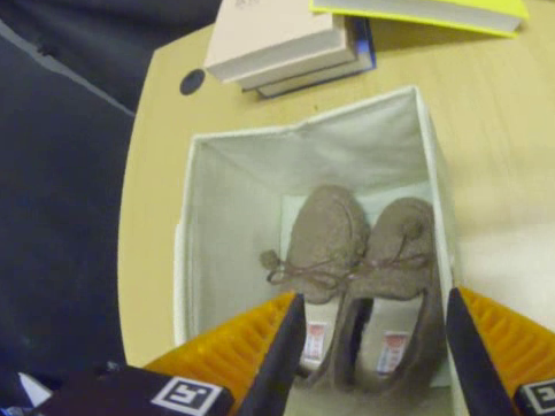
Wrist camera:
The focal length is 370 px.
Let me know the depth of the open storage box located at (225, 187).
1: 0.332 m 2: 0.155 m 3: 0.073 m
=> 1
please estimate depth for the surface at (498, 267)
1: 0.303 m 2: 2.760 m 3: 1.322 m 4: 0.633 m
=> 1
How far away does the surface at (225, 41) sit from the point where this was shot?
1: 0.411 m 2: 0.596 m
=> 1
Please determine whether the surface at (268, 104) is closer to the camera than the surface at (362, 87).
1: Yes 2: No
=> 2
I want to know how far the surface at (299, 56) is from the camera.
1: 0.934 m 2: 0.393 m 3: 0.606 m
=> 2
